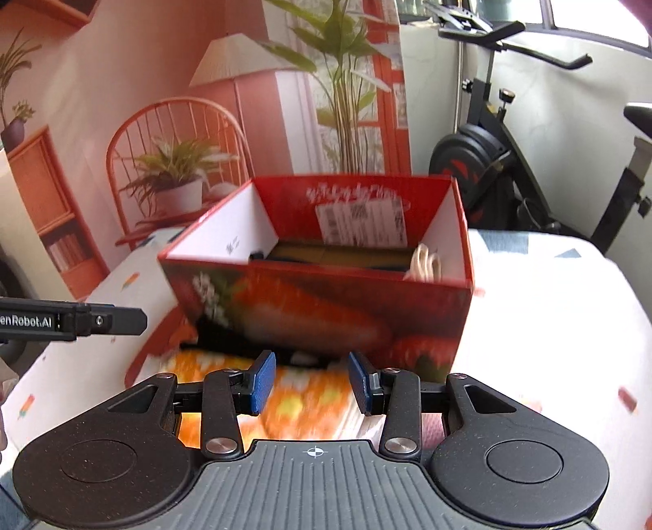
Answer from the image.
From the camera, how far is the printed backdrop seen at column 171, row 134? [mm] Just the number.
678
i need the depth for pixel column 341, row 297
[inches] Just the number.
9.4
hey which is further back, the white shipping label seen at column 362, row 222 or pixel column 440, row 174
pixel column 440, row 174
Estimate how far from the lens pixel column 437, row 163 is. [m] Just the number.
1.102
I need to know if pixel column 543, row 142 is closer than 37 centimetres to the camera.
No.
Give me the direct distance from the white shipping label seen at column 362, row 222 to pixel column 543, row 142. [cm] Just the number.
98.4
